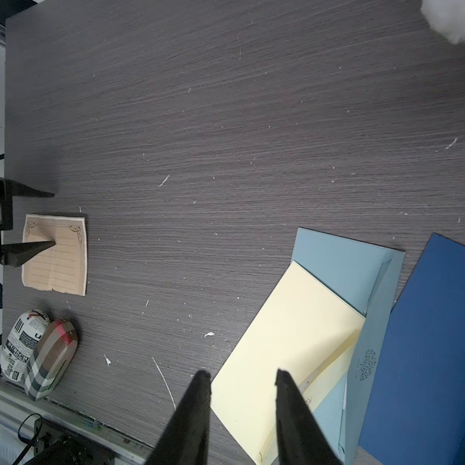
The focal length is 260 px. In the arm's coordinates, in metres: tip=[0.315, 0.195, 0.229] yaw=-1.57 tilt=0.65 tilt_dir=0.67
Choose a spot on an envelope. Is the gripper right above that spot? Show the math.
Envelope: pixel (358, 268)
Going straight down, the gripper lands at: (331, 291)
Error right in the image ≈ 0.027 m
Error up in the image ≈ 0.024 m
Image right, in the arm's axes = (cos(yaw), sin(yaw)) = (cos(-1.57), sin(-1.57)) = (0.001, -1.000)
Image up, in the arm's axes = (-sin(yaw), cos(yaw)) = (1.000, 0.001)
Move = error right × image right + error up × image up = 0.027 × (0.001, -1.000) + 0.024 × (1.000, 0.001) = (0.024, -0.027) m
Goal = tip + move = (0.315, 0.195) + (0.024, -0.027) = (0.339, 0.168) m
Distance to move = √(0.024² + (-0.027)²) = 0.036 m
Lined up (within 0.02 m)? 0.036 ≥ 0.02, so no
